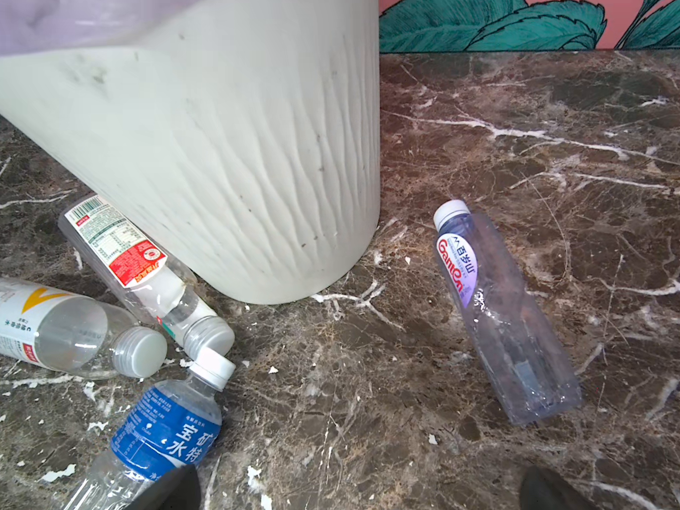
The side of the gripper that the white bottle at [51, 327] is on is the left.
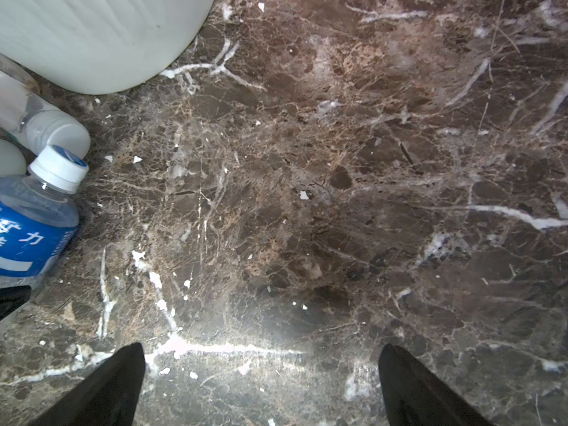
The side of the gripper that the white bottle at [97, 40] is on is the left.
